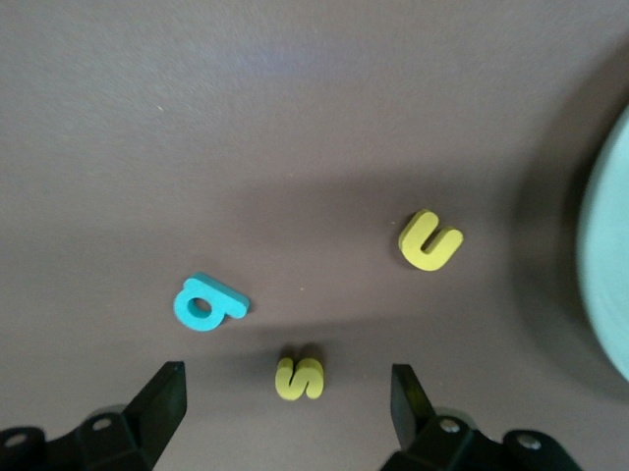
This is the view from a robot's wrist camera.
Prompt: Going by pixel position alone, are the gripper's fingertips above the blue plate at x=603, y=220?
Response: No

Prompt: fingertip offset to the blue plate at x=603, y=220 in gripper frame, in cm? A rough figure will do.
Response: Right by 13 cm; up by 7 cm; back by 0 cm

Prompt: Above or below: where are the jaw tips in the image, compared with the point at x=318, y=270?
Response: Below

